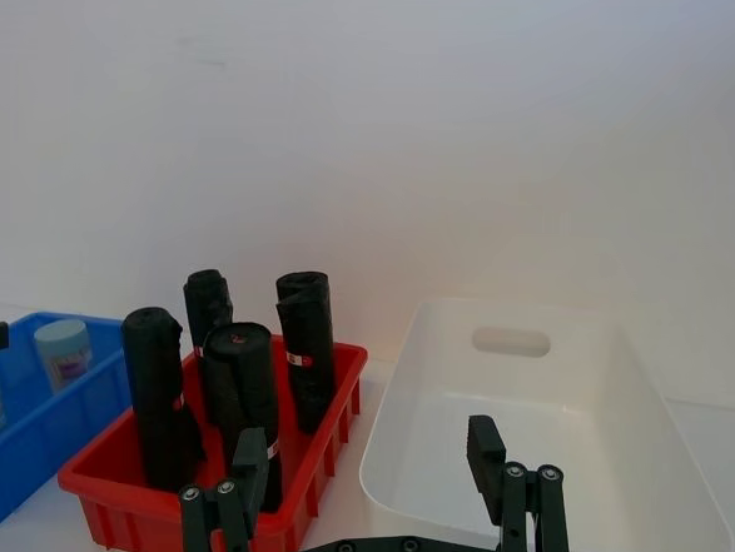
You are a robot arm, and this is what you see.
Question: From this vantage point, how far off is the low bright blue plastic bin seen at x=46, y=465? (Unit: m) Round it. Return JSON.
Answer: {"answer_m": 0.42}

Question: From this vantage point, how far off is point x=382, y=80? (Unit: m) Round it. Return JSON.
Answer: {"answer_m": 0.51}

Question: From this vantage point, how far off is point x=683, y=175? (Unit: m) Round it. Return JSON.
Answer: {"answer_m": 0.47}

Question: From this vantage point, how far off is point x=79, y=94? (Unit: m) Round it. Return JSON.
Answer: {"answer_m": 0.60}

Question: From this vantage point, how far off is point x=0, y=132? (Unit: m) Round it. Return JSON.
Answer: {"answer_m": 0.65}

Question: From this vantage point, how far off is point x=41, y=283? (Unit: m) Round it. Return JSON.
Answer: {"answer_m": 0.73}

